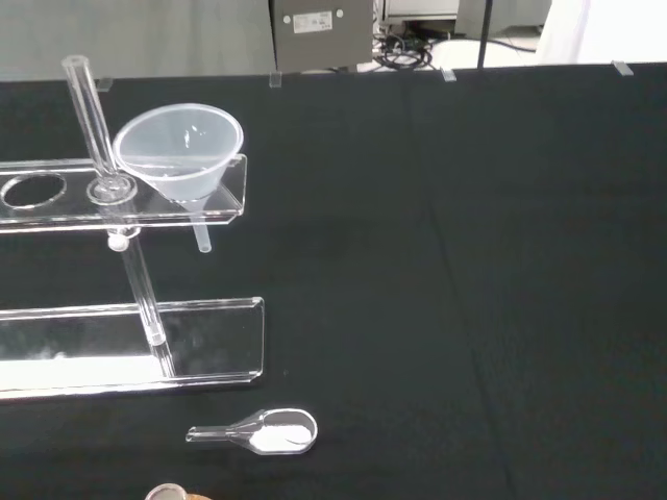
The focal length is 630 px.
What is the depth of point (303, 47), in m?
1.74
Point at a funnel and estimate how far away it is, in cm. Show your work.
Location: (179, 152)
Edge pixels: (161, 194), (236, 120)
Apparent size = sqrt((236 - 161)^2 + (194 - 120)^2) = 105 px
Actual size: about 7.7 cm
Depth = focal length * actual size / apparent size = 630 * 7.7 / 105 = 46.2 cm
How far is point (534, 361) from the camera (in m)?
0.59
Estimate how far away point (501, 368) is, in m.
0.58
